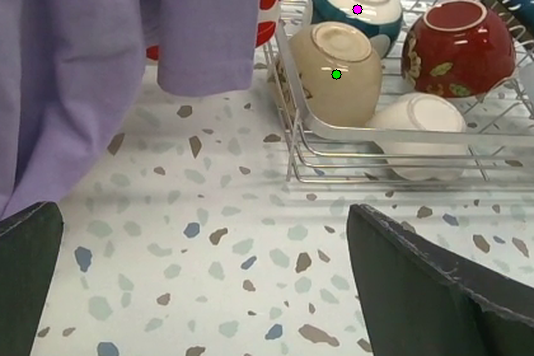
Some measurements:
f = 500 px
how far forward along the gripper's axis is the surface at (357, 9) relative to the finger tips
approximately 36.8 cm
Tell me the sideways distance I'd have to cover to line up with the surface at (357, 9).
right by 14.6 cm
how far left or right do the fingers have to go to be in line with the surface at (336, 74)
right by 10.6 cm
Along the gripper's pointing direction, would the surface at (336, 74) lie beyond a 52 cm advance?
no
